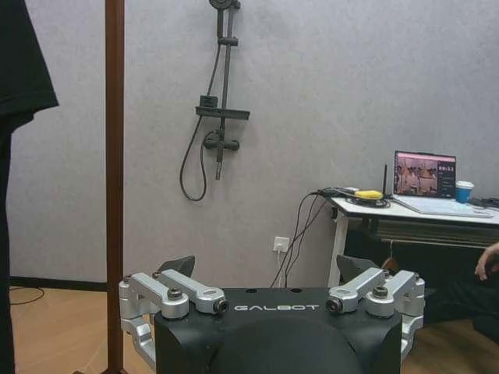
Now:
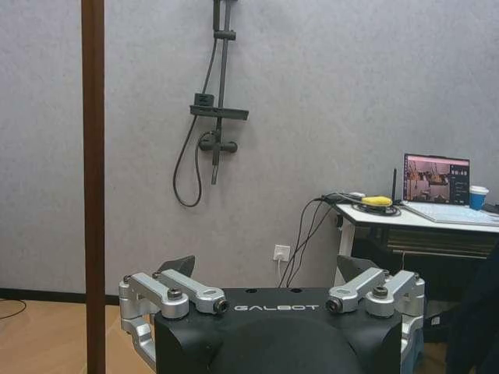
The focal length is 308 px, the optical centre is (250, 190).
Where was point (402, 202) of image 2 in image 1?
[393, 196]
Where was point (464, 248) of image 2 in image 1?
[447, 237]
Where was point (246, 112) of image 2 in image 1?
[248, 113]
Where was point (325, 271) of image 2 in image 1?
[321, 261]
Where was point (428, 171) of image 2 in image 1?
[417, 167]
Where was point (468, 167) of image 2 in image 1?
[454, 163]
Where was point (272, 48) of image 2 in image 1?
[272, 53]
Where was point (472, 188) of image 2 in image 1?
[459, 183]
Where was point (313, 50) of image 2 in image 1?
[310, 54]
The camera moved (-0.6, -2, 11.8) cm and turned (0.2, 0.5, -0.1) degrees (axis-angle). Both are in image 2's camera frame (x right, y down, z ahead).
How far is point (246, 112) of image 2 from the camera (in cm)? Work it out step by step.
In image 1: (248, 113)
Lens distortion: small
Corrected for the turn = (248, 113) rotated by (-0.2, -0.5, 0.1) degrees = (245, 114)
Shift in y = 114 − 112 = 2 px, too small to triangulate
Depth ≈ 146.5 cm
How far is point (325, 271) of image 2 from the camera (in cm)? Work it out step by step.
In image 1: (321, 261)
Lens distortion: small
Corrected for the turn = (321, 261) rotated by (-0.2, -0.5, 0.1) degrees = (318, 262)
Shift in y = 262 − 271 = -9 px, too small to triangulate
Depth ≈ 171.2 cm
